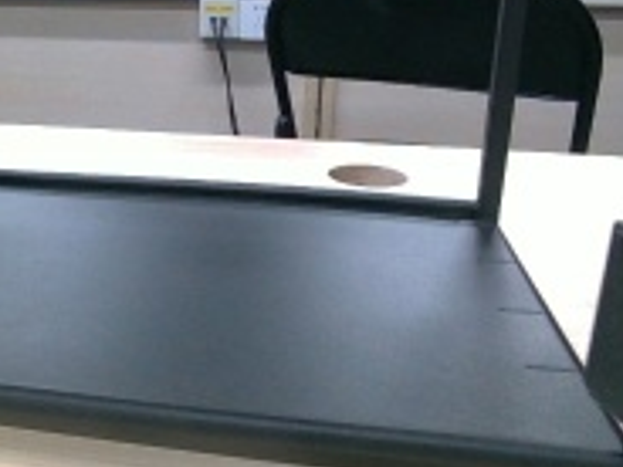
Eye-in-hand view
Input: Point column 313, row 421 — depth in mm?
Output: About 195 mm
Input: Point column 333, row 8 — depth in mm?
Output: About 1019 mm
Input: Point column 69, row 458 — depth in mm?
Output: About 193 mm
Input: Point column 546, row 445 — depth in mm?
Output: About 194 mm
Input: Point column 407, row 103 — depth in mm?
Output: About 1578 mm
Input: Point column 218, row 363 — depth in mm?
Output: About 216 mm
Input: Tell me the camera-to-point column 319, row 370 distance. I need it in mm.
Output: About 219 mm
